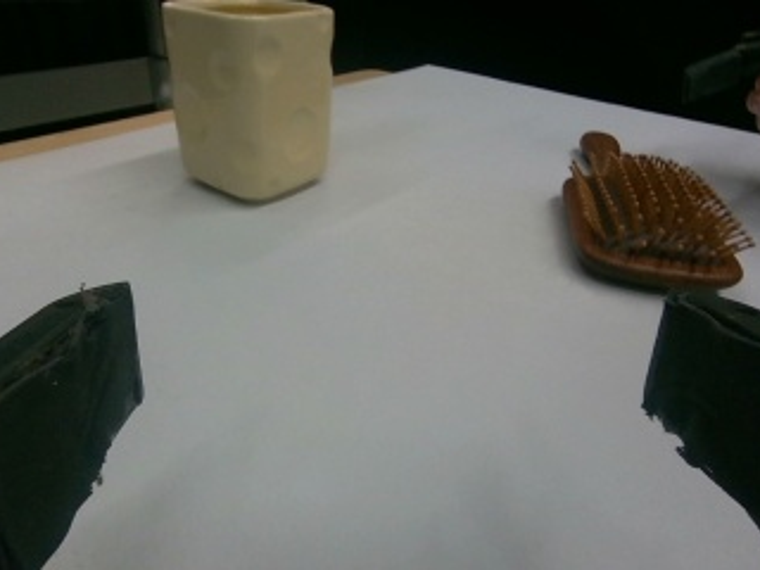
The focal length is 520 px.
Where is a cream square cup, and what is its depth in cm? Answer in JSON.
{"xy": [248, 46], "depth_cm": 27.3}
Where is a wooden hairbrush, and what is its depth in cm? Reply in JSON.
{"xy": [661, 238], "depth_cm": 26.3}
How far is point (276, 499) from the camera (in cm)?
15.9
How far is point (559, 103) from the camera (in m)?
0.59
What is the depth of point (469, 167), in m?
0.41
